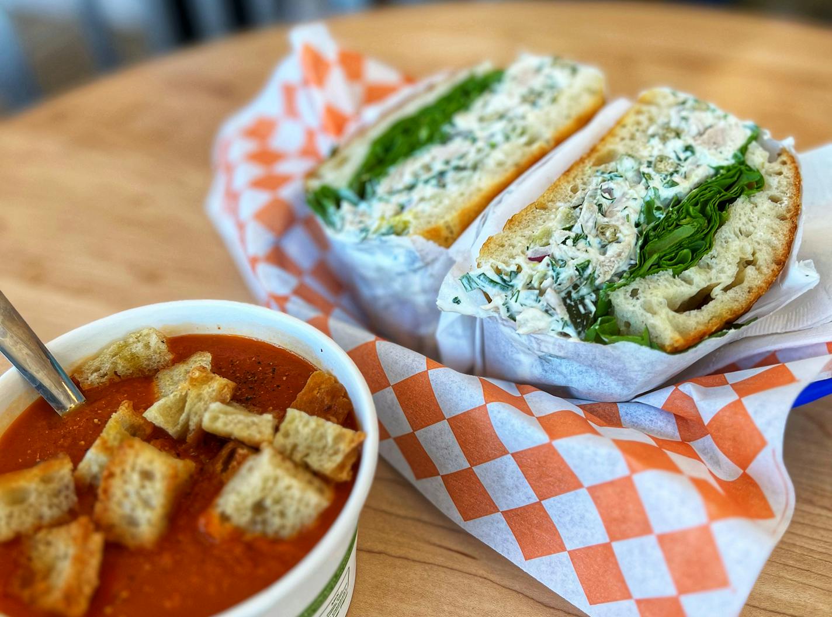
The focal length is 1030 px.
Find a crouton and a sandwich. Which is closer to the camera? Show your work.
Crouton: pixel (269, 499), depth ≈ 26.9 cm
Sandwich: pixel (649, 231), depth ≈ 33.7 cm
Depths: 26.9 < 33.7
Closer: crouton
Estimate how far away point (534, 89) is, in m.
0.438
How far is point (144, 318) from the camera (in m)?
0.320
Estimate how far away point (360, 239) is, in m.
0.379
